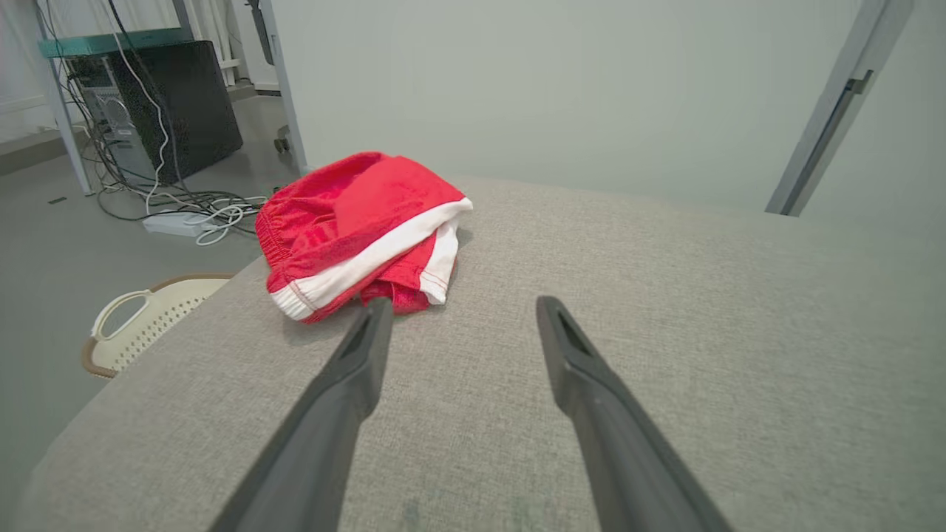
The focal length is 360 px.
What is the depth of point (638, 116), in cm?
61.1
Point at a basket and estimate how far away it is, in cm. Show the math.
Pixel: (148, 318)
Edge pixels: (82, 364), (189, 275)
Span in the image = √((189 − 82)² + (364 − 275)²) = 139 px
Real span ≈ 22.7 cm
Depth = focal length × real span / span in the image = 360 × 22.7 / 139 = 58.8 cm
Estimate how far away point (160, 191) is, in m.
1.357
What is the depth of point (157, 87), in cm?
122.6
